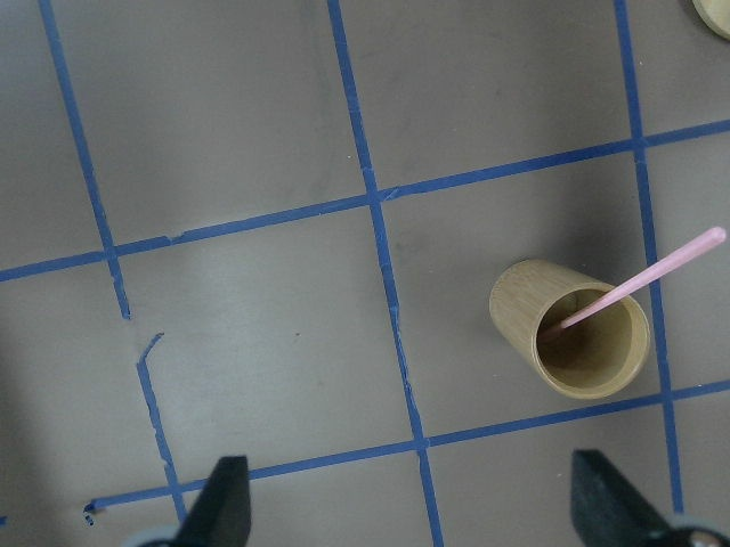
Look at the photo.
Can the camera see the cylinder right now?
Yes
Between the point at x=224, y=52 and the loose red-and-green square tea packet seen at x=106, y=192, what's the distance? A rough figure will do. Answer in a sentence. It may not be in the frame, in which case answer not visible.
not visible
